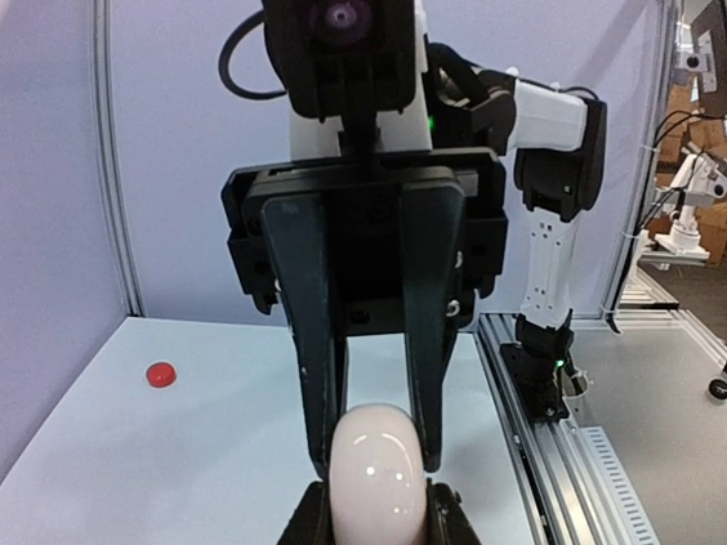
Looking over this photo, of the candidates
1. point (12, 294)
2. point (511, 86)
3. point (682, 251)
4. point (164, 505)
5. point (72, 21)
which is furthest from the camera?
point (682, 251)

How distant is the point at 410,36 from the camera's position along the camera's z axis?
9.9cm

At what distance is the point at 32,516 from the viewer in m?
0.39

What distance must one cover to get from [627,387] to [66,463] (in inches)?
35.28

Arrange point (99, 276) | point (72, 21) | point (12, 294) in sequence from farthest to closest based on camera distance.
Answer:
point (99, 276)
point (72, 21)
point (12, 294)

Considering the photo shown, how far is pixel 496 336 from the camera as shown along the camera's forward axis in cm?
80.6

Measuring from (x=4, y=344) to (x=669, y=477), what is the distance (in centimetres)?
95.7

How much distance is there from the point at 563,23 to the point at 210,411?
85.4 cm

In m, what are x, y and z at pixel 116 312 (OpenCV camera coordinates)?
(-0.503, 0.080, 0.797)

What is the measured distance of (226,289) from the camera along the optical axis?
85.7 cm

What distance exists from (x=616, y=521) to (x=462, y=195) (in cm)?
52.5

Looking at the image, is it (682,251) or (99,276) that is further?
(682,251)

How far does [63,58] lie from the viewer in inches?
21.67

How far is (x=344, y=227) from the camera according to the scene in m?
0.14

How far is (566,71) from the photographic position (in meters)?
0.66

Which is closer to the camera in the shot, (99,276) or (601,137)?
(601,137)

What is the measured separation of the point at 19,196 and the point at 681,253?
164.9cm

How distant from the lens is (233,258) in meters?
0.16

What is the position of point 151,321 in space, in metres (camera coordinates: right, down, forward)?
(-0.429, 0.098, 0.816)

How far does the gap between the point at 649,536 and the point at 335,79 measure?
59.0 cm

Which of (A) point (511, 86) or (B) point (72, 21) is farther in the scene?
(B) point (72, 21)

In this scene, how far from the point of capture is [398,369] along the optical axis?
2.351 ft

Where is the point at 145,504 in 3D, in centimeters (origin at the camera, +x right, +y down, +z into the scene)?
(-27.1, 28.3, 44.3)
